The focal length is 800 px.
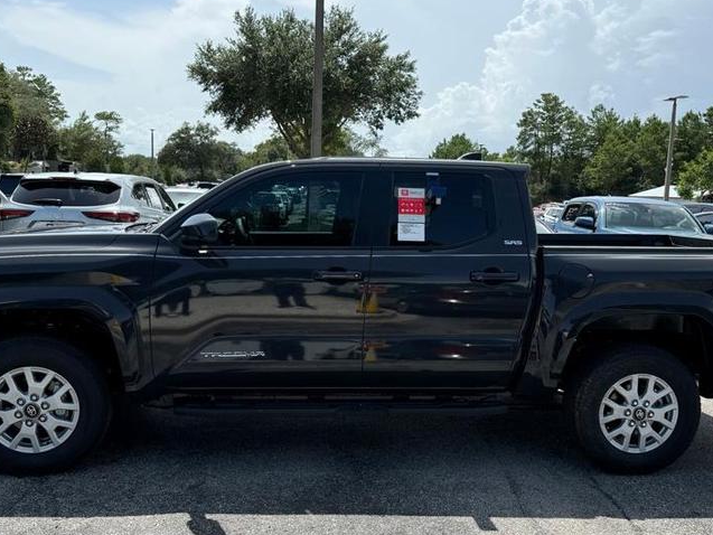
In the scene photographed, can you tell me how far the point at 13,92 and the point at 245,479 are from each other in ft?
217

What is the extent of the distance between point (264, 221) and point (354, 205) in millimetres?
539

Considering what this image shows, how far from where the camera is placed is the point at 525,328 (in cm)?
469

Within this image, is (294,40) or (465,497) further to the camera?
(294,40)

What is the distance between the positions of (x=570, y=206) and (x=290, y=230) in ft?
36.6

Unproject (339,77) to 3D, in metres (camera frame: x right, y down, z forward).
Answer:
(-0.56, -6.32, 26.70)

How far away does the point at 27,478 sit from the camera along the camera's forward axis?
4.52 meters

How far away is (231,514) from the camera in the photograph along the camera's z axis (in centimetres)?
412

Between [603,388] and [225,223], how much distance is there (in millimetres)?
2431

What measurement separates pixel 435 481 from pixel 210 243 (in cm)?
190

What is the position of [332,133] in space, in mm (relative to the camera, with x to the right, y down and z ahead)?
(-891, -5077, 30368)

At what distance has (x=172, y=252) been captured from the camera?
4.55m

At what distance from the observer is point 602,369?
4.68m

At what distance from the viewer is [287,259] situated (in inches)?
180

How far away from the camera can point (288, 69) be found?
2670 centimetres

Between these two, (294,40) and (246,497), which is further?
(294,40)

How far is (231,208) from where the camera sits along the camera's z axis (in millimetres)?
4713

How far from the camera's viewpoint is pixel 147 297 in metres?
4.49

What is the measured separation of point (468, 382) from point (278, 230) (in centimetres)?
145

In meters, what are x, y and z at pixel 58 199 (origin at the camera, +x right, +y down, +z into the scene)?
(-3.94, -0.90, 10.58)

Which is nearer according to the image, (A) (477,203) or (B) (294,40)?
(A) (477,203)
